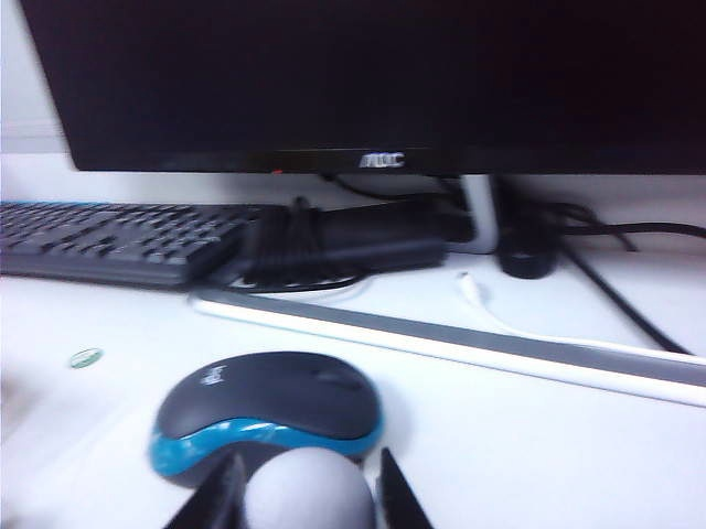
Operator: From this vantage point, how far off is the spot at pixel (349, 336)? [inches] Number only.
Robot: 11.2
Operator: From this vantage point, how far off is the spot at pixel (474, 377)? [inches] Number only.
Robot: 9.6
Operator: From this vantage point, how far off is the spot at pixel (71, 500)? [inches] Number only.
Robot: 8.0
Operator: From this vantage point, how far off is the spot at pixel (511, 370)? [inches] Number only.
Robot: 9.6
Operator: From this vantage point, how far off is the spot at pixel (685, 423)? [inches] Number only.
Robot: 8.0
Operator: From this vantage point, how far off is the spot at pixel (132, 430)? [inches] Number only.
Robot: 9.3
